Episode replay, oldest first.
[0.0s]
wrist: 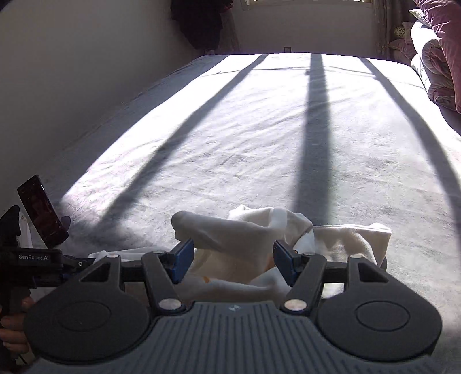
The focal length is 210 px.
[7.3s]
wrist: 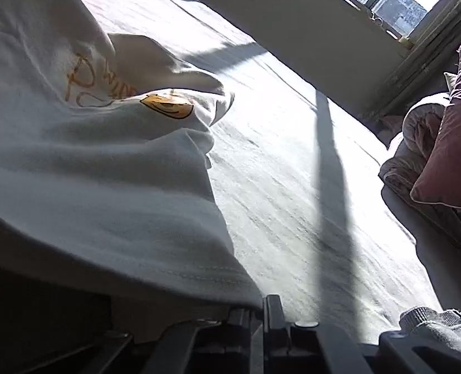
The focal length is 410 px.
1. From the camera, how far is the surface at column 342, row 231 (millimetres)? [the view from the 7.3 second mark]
513
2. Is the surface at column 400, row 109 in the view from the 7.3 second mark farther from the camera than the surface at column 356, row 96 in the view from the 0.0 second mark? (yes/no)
Yes.
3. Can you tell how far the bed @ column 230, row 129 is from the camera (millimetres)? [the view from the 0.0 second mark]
514
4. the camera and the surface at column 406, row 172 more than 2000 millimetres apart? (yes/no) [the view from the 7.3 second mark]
No.
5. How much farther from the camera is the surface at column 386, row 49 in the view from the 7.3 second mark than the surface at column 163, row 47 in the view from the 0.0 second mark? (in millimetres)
653
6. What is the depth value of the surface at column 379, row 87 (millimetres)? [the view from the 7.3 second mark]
2434
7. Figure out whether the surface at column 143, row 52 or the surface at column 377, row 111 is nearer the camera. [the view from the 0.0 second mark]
surface at column 377, row 111
